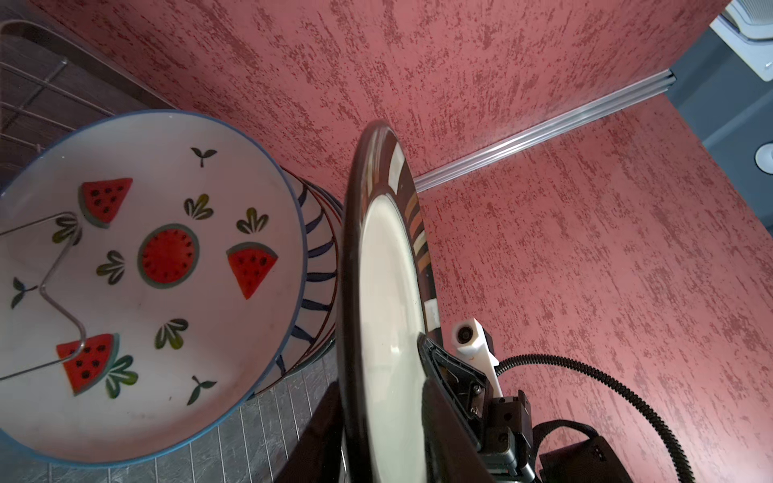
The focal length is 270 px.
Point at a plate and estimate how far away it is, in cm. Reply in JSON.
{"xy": [181, 277], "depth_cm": 18.2}
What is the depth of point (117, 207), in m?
0.190
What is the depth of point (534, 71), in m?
0.537
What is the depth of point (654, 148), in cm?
66.4
